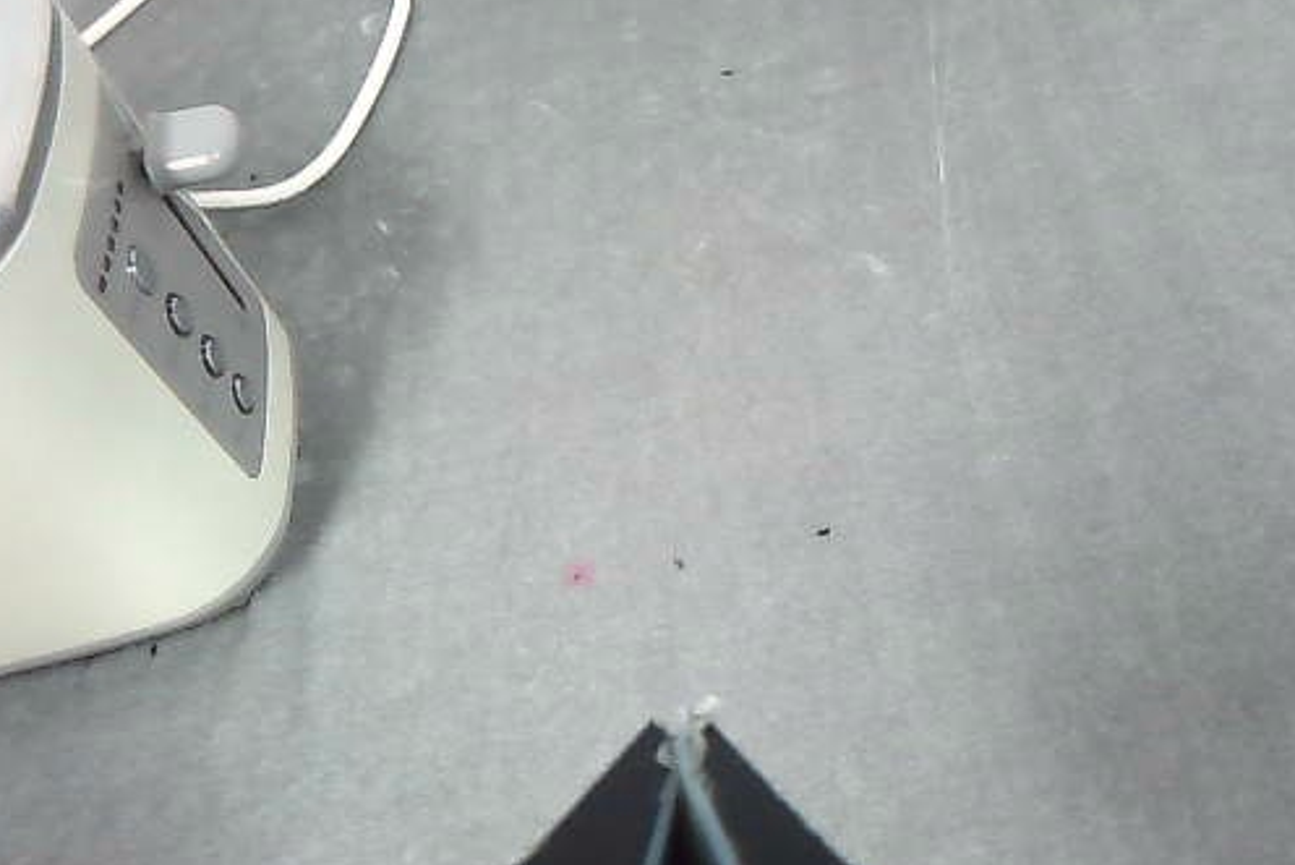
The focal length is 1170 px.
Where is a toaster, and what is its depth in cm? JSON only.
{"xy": [71, 385], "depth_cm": 32.3}
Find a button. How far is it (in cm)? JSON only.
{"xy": [142, 273], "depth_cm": 34.7}
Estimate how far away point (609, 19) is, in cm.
56.4
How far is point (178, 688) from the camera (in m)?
0.421
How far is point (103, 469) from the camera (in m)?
0.346
